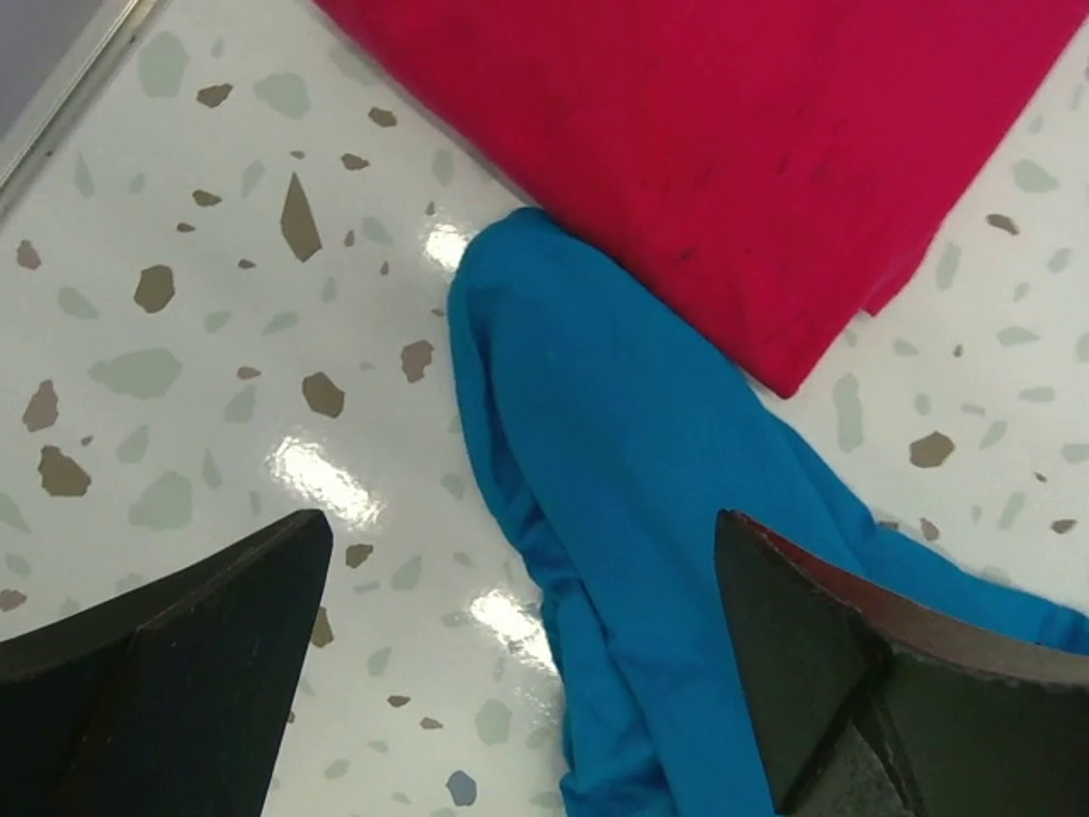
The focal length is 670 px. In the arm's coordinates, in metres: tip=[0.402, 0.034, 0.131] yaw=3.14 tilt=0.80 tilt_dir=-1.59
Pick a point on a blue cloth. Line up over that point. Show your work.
Blue cloth: at (615, 429)
Spot straight below the gripper: (524, 471)
Error right in the image ≈ 0.032 m
Error up in the image ≈ 0.015 m
Image right, in the arm's axes = (cos(yaw), sin(yaw)) = (cos(3.14), sin(3.14)) = (-1.000, 0.002)
Image up, in the arm's axes = (-sin(yaw), cos(yaw)) = (-0.002, -1.000)
Move = error right × image right + error up × image up = 0.032 × (-1.000, 0.002) + 0.015 × (-0.002, -1.000) = (-0.032, -0.015) m
New position = tip + move = (0.402, 0.034) + (-0.032, -0.015) = (0.370, 0.019) m
Distance to move = √((-0.032)² + (-0.015)²) = 0.035 m
Lined up already (within 0.02 m)? 0.035 ≥ 0.02, so no
